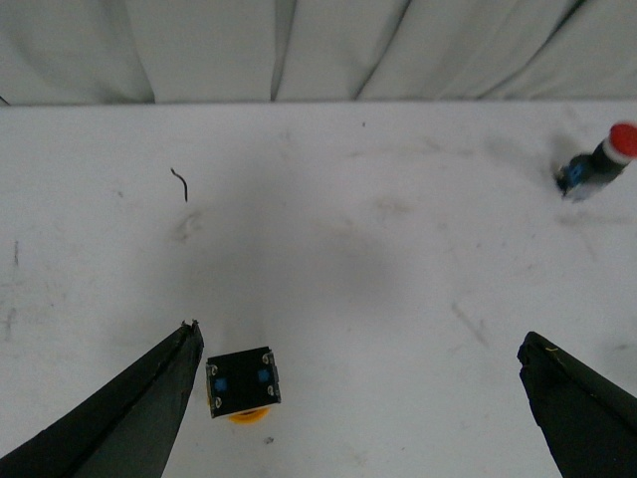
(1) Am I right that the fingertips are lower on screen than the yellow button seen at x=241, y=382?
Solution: No.
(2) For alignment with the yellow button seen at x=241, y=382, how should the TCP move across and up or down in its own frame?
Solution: 49 mm to the left, then 94 mm down.
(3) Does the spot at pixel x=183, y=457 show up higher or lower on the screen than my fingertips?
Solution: Lower.
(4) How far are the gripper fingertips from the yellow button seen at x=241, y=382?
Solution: 124 mm.
